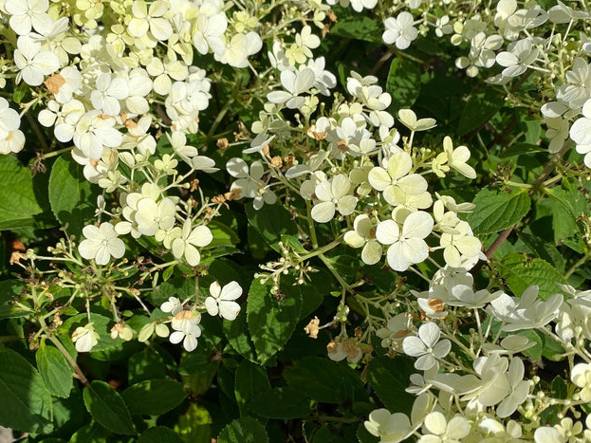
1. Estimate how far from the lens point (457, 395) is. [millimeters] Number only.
343
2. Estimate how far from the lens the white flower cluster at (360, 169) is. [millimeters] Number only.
392
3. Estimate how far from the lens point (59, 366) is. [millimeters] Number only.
456
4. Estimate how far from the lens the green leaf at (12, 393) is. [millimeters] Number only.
454
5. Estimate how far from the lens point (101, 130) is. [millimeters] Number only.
421
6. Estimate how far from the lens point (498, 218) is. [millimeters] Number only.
471
